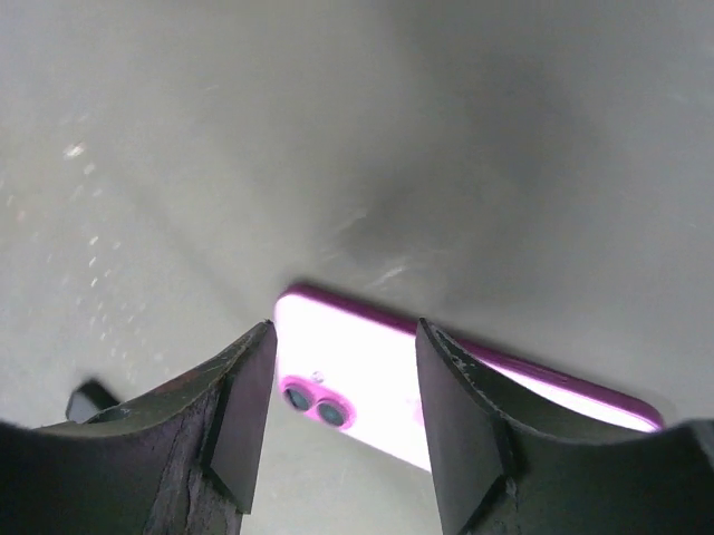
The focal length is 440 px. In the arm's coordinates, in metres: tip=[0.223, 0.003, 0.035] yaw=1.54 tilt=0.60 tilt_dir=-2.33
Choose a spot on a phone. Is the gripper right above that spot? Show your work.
Phone: pixel (346, 351)
Going straight down, the gripper lands at: (374, 298)
Offset right in the image ≈ -0.008 m
Offset up in the image ≈ -0.024 m
Image right, in the arm's axes = (cos(yaw), sin(yaw)) = (cos(1.54), sin(1.54)) = (0.031, 1.000)
Image up, in the arm's axes = (-sin(yaw), cos(yaw)) = (-1.000, 0.031)
Move = offset right × image right + offset up × image up = -0.008 × (0.031, 1.000) + (-0.024) × (-1.000, 0.031) = (0.024, -0.009) m
Target = tip + move = (0.223, 0.003) + (0.024, -0.009) = (0.247, -0.006) m
Length of the move = √(0.024² + (-0.009)²) = 0.026 m
Lined up (within 0.02 m)? 0.026 ≥ 0.02, so no
